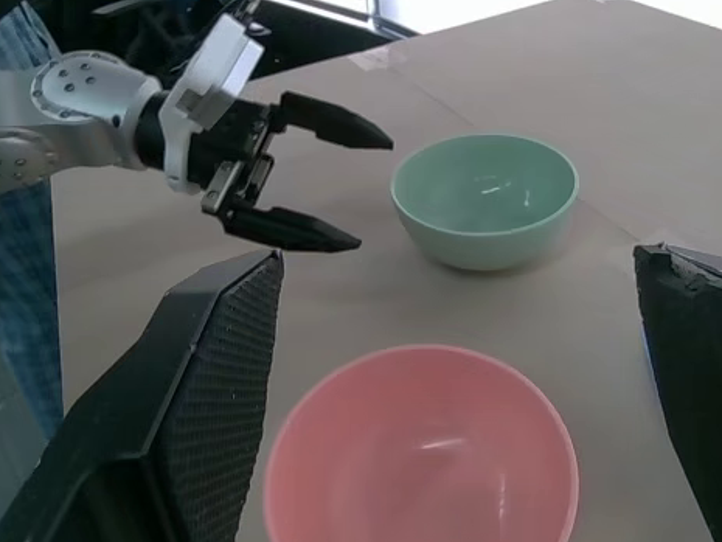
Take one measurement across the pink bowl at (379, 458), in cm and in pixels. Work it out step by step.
Real span: about 12.5 cm
Edge pixels: (270, 458), (575, 458)
Apparent span = 575 - 270 = 305 px
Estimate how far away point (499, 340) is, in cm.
37.3
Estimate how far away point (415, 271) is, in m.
0.432
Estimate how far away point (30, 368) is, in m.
0.855
